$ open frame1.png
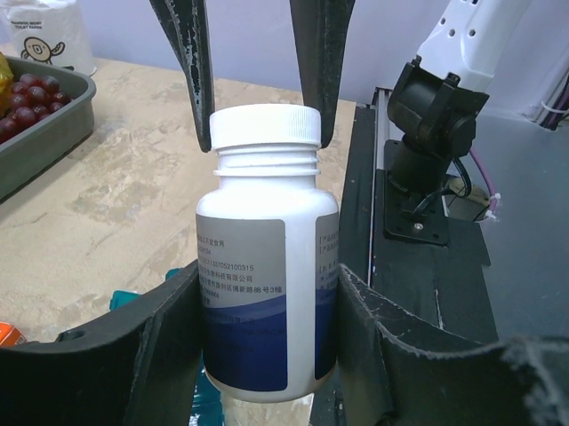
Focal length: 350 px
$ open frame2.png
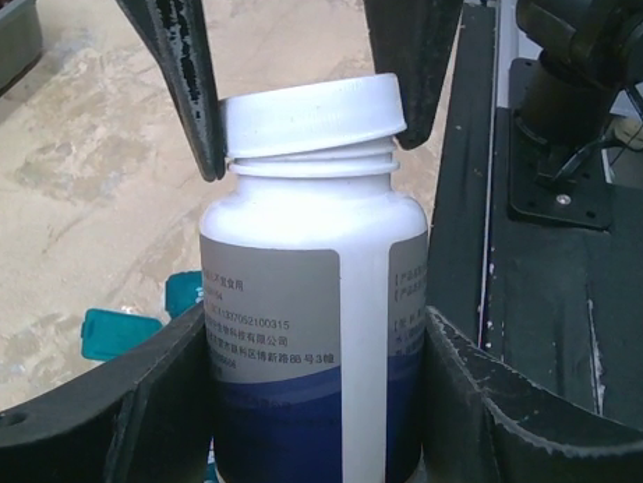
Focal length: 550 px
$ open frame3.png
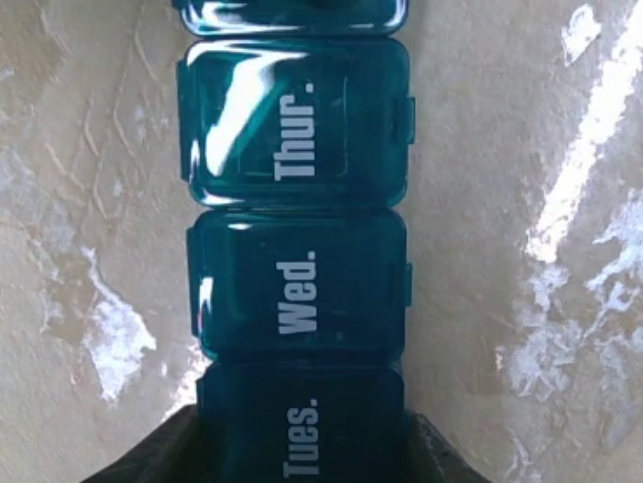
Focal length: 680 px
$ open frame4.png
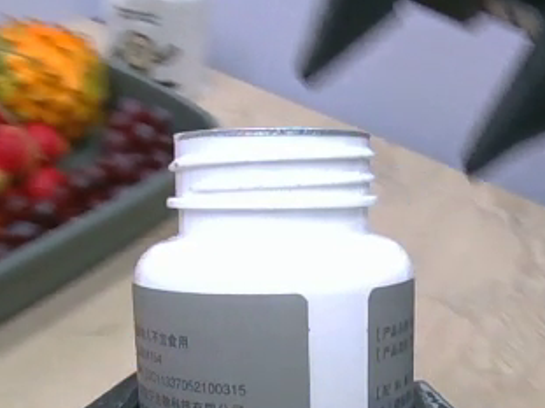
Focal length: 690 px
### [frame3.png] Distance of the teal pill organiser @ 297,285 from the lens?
About 4.8 inches from the camera.

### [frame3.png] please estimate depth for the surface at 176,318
5.9 inches, roughly.

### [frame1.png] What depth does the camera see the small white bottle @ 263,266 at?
4.0 inches.

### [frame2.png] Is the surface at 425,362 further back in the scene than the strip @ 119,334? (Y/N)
N

